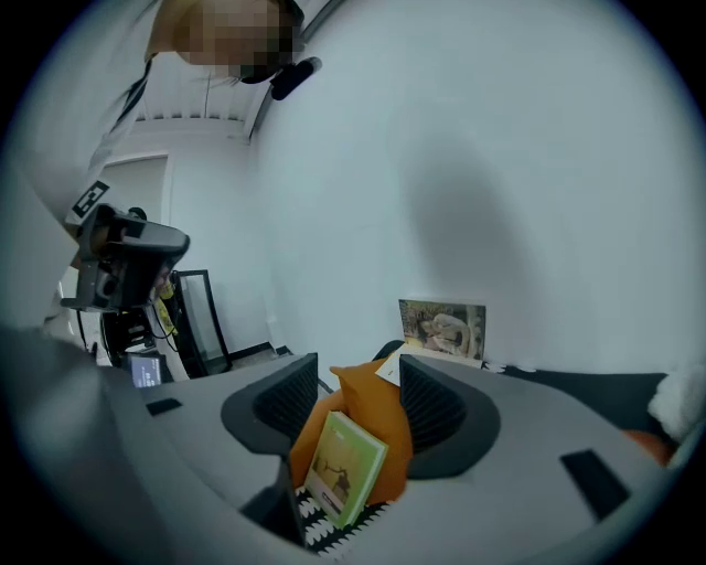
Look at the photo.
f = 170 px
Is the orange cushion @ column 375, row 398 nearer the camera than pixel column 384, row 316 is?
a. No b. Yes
b
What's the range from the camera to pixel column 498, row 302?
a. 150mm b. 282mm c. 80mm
b
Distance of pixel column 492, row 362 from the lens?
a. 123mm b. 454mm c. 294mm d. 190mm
c
